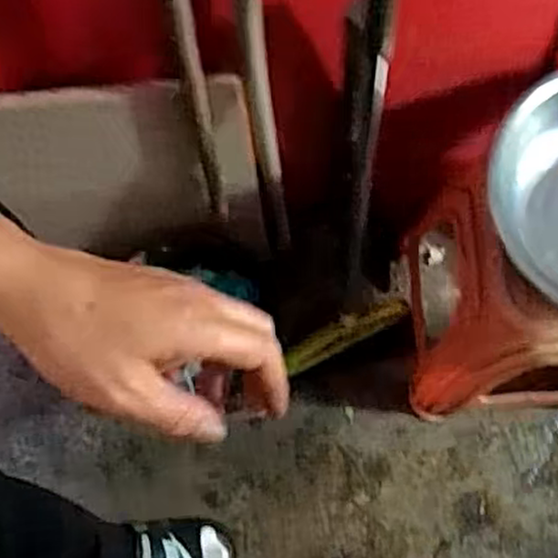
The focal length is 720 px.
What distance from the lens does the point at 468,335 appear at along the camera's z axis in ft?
3.253

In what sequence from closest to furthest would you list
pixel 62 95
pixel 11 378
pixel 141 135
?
pixel 62 95 < pixel 141 135 < pixel 11 378

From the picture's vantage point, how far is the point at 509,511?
125.3cm

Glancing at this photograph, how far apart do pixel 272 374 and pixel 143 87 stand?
1.743 feet

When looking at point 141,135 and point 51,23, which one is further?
point 141,135

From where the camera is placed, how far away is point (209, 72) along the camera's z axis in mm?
820

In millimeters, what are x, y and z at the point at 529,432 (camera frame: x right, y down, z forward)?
(463, 284, 1282)

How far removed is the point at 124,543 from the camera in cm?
117.7

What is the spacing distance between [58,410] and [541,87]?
38.62 inches

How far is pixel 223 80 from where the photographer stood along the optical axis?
2.702 feet

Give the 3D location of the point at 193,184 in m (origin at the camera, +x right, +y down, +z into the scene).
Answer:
(-0.112, -0.126, 0.998)

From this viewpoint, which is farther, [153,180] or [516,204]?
[153,180]

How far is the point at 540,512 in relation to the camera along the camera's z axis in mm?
1245

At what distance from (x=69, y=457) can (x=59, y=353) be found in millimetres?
1067

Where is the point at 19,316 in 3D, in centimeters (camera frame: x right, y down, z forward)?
(-11.7, 1.8, 34.4)

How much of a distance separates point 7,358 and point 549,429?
1.004 metres

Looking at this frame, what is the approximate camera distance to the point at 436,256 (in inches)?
54.50

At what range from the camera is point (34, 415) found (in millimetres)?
1352

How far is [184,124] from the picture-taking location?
34.93 inches

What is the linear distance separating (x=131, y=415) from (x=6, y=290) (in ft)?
0.267

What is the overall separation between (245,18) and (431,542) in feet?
3.054

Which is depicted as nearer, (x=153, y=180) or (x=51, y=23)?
(x=51, y=23)

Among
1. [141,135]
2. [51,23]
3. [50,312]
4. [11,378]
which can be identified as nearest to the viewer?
[50,312]
